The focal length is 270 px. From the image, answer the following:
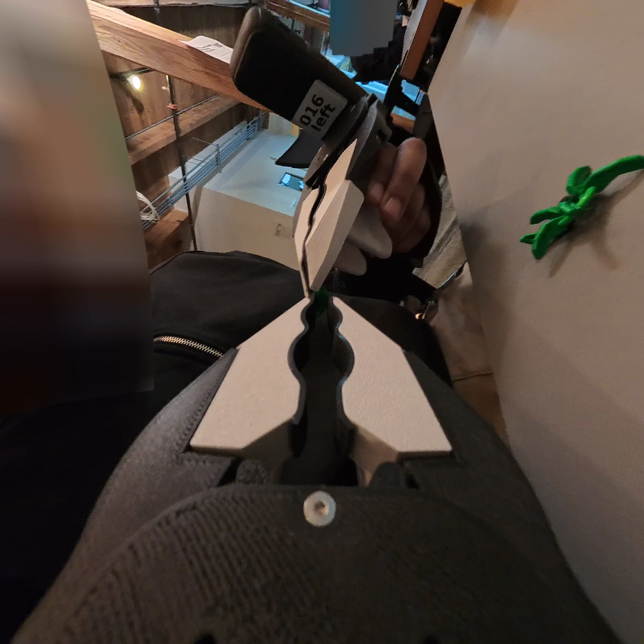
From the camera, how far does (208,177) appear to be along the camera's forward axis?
14.394ft

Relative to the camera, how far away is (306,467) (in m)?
0.193

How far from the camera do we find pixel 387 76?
1.842 meters

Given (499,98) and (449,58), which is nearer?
(499,98)

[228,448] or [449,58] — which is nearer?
[228,448]

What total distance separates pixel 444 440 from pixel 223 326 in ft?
0.791

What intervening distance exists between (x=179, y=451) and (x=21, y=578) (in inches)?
8.21

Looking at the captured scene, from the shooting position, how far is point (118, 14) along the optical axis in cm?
156.9

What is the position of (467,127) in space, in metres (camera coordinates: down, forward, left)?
(-0.209, 0.291, -0.156)

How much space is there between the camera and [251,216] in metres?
4.386

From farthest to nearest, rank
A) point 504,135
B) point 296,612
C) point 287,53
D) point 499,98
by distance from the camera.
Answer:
point 499,98
point 504,135
point 287,53
point 296,612

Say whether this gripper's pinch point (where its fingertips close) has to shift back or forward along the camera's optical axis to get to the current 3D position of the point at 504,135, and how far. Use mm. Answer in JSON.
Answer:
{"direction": "forward", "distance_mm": 56}

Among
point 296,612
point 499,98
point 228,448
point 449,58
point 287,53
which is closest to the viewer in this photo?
point 296,612

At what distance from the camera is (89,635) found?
0.037 metres

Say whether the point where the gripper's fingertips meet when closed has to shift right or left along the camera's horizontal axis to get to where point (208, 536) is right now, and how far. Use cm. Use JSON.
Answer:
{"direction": "left", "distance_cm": 1.9}

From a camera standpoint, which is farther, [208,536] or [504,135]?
[504,135]

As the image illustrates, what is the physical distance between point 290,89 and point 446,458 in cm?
24.1

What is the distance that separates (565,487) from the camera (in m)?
0.093

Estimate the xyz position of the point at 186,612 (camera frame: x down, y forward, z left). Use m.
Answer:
(0.042, 0.039, 0.019)

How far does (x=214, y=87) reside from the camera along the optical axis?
1.673 metres

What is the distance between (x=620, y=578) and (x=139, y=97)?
180.71 inches

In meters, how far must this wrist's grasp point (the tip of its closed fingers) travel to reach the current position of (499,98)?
0.253

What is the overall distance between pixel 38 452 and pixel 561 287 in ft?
1.058

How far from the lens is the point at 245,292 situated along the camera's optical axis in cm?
30.6

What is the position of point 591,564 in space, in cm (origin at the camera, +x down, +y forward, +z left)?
(7.1, 8.0, -8.0)

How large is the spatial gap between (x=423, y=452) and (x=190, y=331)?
0.803 ft

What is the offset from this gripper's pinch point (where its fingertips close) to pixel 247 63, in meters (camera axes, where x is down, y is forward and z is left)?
(-0.152, 0.021, 0.048)
